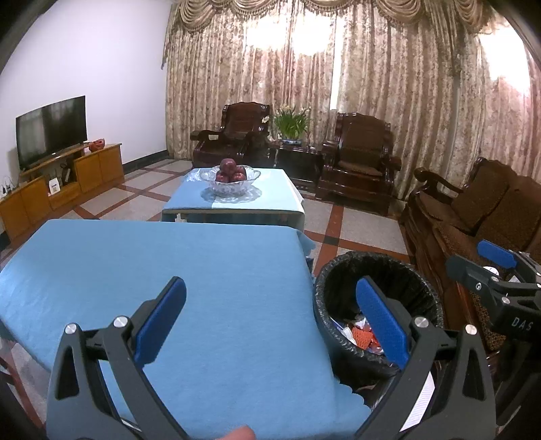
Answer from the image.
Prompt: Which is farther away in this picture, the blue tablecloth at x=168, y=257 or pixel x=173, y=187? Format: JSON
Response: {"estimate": "pixel x=173, y=187"}

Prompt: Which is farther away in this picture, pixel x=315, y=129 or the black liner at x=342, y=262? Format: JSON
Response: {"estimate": "pixel x=315, y=129"}

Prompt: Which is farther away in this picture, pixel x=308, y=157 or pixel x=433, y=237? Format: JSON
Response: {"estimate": "pixel x=308, y=157"}

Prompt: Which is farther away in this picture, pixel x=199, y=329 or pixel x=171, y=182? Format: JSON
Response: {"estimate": "pixel x=171, y=182"}

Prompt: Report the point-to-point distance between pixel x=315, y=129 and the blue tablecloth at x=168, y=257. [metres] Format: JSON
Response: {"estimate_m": 2.60}

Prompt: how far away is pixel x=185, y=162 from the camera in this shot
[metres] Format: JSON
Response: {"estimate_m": 3.28}

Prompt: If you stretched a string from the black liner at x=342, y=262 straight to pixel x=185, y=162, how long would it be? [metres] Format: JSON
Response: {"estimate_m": 3.43}

